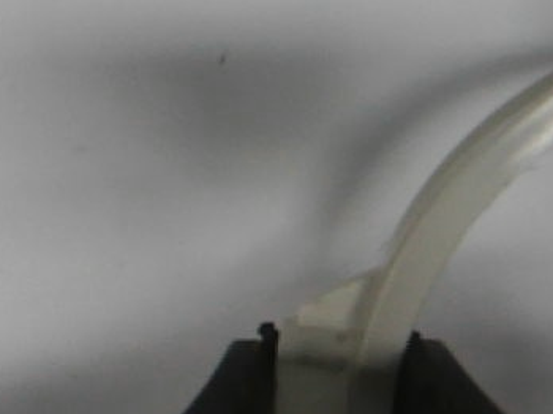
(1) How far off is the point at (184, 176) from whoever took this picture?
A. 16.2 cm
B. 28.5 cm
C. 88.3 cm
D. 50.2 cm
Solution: A
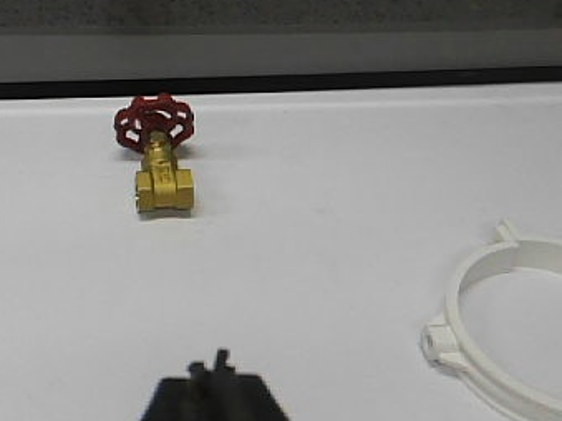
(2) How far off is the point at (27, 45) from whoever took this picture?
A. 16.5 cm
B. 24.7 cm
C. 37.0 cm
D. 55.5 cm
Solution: D
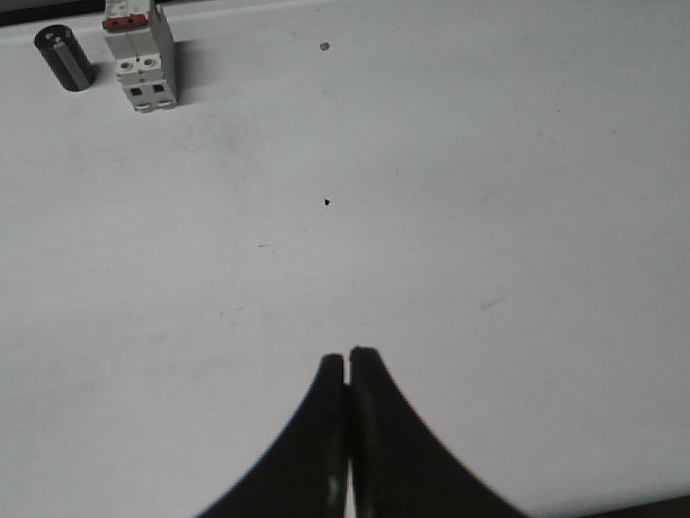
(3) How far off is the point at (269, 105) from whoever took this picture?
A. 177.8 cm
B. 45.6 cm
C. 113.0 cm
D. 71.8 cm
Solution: B
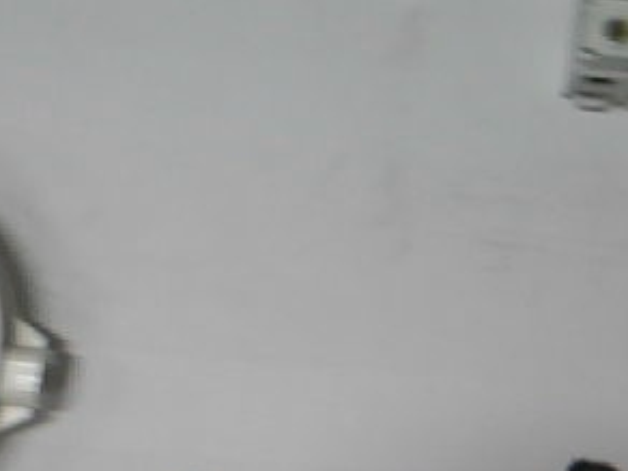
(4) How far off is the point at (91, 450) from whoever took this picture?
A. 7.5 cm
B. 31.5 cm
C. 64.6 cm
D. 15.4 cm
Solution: B
